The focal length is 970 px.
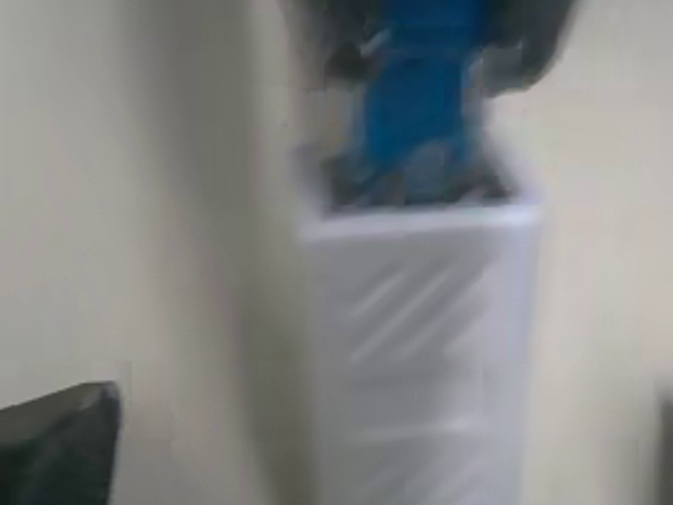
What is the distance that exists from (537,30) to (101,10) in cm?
7.9

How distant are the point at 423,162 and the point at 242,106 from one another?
0.171ft

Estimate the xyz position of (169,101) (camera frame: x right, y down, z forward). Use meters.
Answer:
(-0.021, -0.019, 0.125)

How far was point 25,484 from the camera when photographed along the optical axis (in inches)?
2.81

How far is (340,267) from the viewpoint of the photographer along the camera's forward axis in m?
0.08

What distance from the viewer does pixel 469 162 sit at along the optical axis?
78 mm

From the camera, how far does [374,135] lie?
0.08m

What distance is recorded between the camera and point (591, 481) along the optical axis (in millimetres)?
100

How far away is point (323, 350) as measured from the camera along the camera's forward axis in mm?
82

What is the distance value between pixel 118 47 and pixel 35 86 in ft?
0.04

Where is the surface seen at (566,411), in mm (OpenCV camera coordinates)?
(25, 17, 103)

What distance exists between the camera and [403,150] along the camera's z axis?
77 mm

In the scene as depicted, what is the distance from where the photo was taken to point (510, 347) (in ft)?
0.27

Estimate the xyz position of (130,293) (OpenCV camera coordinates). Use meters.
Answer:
(-0.024, 0.005, 0.110)

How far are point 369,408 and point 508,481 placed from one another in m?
0.02

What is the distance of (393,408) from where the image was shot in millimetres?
85
